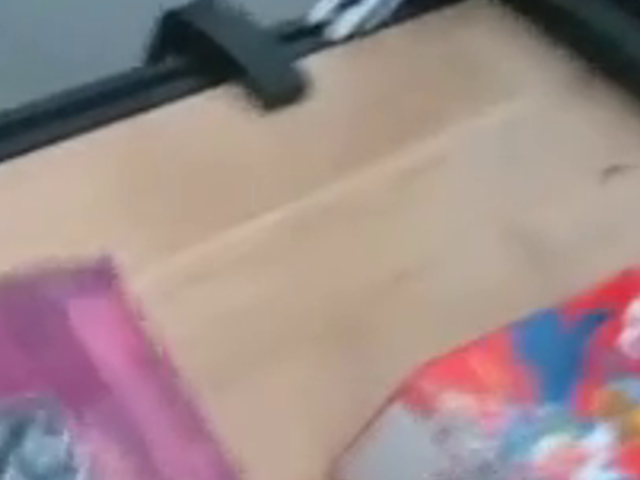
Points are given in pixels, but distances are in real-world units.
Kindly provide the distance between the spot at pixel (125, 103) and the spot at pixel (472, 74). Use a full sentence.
The distance separating the spot at pixel (125, 103) and the spot at pixel (472, 74) is roughly 17.0 cm.
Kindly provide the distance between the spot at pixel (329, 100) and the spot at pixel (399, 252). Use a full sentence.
The distance separating the spot at pixel (329, 100) and the spot at pixel (399, 252) is roughly 8.2 cm.
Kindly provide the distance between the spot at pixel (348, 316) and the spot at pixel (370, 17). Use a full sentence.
The distance separating the spot at pixel (348, 316) and the spot at pixel (370, 17) is roughly 17.4 cm.
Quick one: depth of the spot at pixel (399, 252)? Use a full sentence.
The spot at pixel (399, 252) lies at roughly 36.7 cm from the camera.
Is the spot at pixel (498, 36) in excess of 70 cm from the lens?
Nope.
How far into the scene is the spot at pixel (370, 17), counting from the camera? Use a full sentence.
The spot at pixel (370, 17) is at a depth of 46.2 cm.
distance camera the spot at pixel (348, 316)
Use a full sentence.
The z-distance from the camera to the spot at pixel (348, 316) is 33.4 cm.
